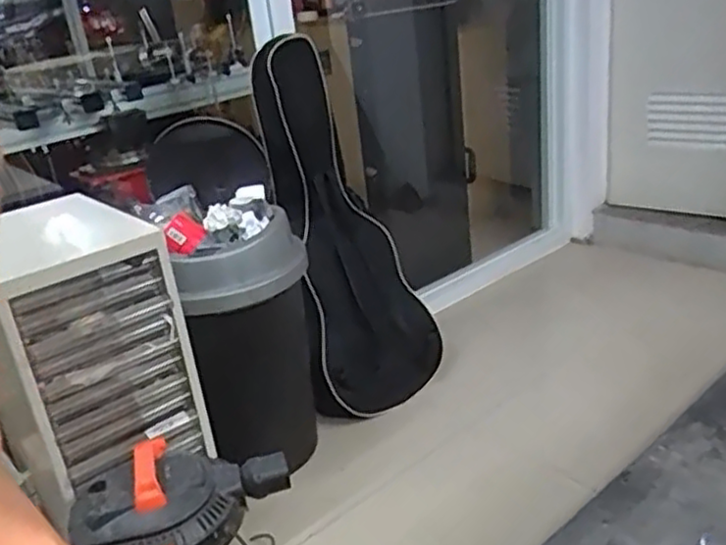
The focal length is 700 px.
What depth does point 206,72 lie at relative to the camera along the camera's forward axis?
2089mm

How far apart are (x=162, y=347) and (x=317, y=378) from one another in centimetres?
58.7

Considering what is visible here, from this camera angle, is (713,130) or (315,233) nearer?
(315,233)

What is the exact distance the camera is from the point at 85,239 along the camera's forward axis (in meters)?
1.468

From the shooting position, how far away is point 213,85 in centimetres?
208.7

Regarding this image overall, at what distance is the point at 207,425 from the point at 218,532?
1.002ft

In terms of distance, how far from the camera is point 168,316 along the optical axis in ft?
4.117

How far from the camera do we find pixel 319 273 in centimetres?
184.4

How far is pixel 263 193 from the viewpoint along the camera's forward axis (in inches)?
64.00

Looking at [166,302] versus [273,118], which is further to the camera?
[273,118]

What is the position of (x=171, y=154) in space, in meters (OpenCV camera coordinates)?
(-0.460, -0.284, 1.690)

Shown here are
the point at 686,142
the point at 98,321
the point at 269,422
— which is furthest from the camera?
the point at 686,142

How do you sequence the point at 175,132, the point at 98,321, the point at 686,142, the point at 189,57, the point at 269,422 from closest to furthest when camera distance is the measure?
the point at 98,321
the point at 269,422
the point at 175,132
the point at 189,57
the point at 686,142

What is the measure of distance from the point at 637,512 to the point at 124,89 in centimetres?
167.3

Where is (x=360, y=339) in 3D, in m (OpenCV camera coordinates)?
(-0.006, 0.175, 1.834)

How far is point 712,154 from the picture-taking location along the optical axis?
2306mm

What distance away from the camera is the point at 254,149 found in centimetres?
164.0

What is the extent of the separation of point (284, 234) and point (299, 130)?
0.397 meters

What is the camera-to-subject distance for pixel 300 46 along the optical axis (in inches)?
71.01

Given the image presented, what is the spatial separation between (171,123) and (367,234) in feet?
1.935

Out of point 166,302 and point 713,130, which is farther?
point 713,130

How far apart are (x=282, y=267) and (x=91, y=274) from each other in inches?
16.78

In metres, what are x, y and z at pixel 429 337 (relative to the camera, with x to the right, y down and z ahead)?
(0.187, 0.185, 1.994)
